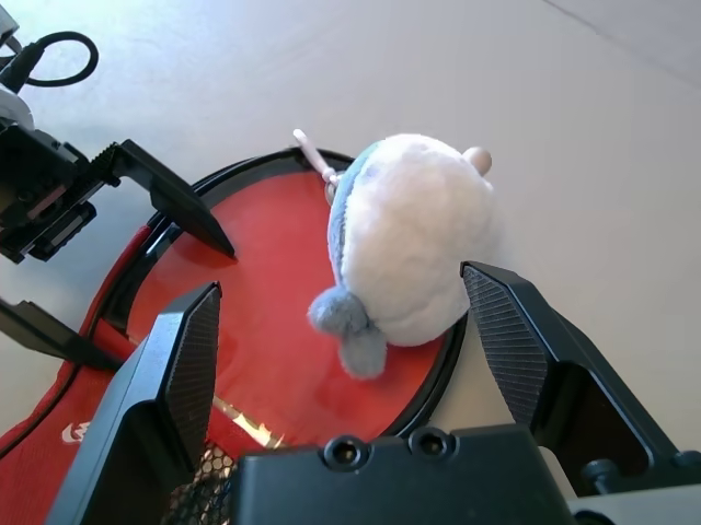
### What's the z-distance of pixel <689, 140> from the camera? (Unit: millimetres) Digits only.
279

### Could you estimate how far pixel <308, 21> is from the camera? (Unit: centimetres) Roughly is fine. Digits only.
34

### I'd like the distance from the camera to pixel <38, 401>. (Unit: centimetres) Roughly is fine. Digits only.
21

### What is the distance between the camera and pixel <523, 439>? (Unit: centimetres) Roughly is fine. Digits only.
6

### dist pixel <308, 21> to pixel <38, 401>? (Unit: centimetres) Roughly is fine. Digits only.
31

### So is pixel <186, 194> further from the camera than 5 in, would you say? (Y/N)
Y

